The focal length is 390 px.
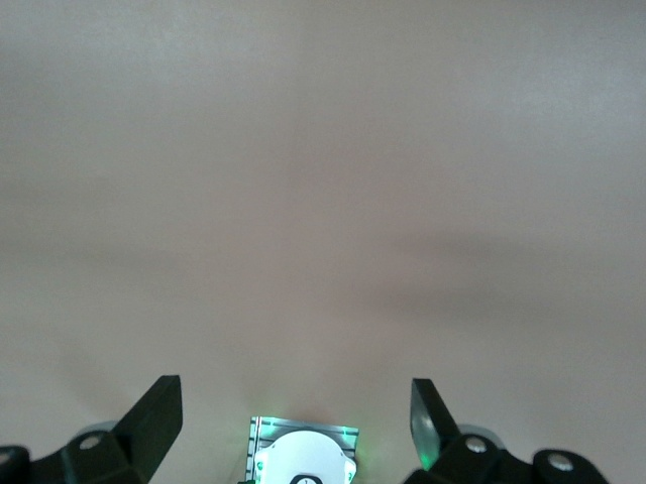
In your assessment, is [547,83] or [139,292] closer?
[547,83]

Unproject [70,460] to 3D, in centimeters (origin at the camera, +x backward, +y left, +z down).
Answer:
(-9.9, 6.5, 5.5)

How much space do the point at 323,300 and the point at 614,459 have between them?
629mm

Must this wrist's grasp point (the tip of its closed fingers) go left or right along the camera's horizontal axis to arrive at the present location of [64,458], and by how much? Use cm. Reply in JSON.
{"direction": "left", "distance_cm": 5.7}

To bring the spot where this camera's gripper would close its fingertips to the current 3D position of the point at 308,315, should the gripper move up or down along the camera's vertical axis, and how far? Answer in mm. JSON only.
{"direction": "down", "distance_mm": 56}

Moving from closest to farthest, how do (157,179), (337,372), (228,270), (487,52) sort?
(487,52) → (157,179) → (228,270) → (337,372)

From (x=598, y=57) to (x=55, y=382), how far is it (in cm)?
98.4

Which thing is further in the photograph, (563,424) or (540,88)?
(563,424)

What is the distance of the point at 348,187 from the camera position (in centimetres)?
56.9

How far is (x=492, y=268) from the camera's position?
606 millimetres

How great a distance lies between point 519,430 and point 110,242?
2.526 ft

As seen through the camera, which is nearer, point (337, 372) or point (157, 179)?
point (157, 179)

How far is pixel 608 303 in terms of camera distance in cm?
62.3

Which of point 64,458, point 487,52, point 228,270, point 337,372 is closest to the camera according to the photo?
point 64,458

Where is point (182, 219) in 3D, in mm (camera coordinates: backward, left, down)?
(-587, 216, -37)

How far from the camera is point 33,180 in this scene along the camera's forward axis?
57.0 centimetres

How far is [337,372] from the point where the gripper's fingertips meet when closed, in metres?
0.53

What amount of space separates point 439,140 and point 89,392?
2.367 ft

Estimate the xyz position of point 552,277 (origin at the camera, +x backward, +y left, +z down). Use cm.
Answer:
(-61.0, -35.7, 5.4)

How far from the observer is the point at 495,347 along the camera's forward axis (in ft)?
2.13

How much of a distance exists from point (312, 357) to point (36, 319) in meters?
0.46

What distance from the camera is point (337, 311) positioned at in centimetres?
63.1

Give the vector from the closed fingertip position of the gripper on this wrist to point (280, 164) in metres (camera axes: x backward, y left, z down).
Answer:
(-0.397, 0.054, -0.173)

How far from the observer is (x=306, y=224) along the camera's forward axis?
587 mm

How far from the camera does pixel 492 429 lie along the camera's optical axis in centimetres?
70.2

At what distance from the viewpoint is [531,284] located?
614 mm

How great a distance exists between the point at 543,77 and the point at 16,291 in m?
0.85
